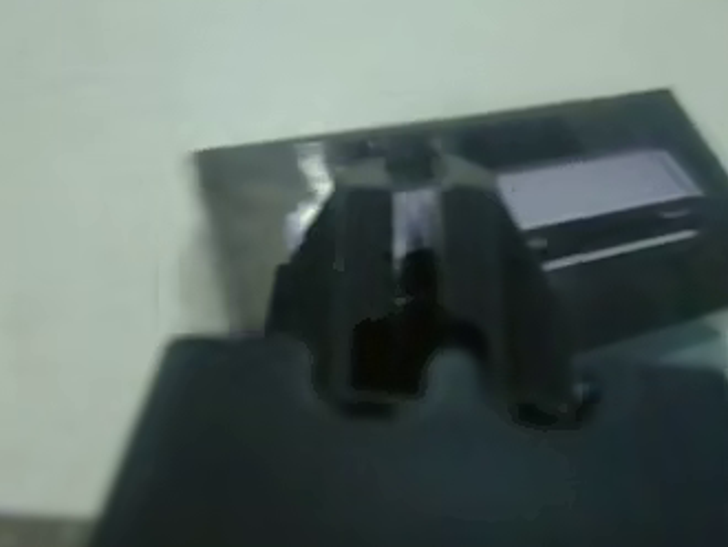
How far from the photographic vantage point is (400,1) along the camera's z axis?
0.586ft

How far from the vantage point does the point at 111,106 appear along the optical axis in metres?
0.144

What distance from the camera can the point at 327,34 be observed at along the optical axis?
6.57 inches

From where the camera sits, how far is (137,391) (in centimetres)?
11.8

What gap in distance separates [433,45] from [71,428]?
0.126 m

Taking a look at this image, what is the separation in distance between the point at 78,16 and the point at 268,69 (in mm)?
45

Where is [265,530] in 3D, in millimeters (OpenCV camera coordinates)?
(-7, 17, 46)

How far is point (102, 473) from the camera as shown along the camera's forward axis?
0.111 meters

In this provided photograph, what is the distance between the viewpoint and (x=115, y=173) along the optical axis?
0.449 ft

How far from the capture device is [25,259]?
0.125 metres

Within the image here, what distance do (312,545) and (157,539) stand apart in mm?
10

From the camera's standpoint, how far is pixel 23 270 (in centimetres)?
12.4

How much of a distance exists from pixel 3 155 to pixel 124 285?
3.8 cm

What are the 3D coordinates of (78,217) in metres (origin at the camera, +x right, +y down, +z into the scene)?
(-0.056, -0.011, 0.131)

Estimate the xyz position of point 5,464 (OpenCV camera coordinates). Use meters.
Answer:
(-0.057, 0.030, 0.110)

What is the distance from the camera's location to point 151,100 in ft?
0.481
